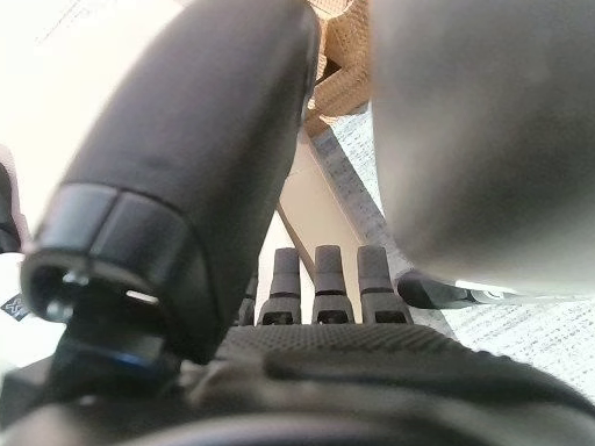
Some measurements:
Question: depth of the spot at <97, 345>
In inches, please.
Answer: 2.0 inches from the camera.

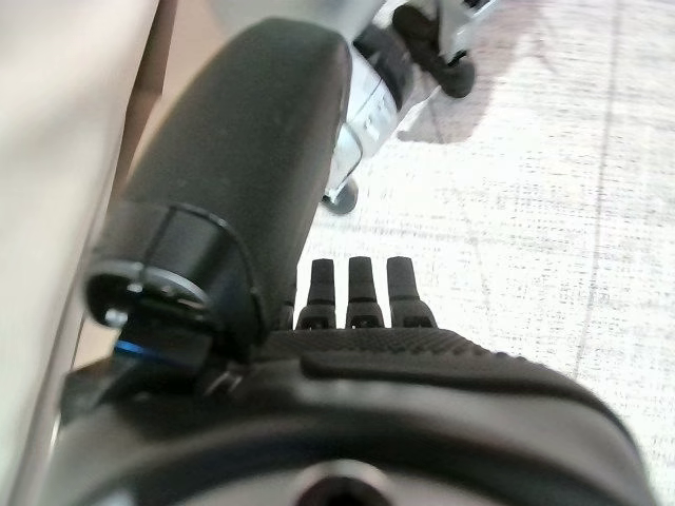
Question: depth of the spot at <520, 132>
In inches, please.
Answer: 21.3 inches from the camera.

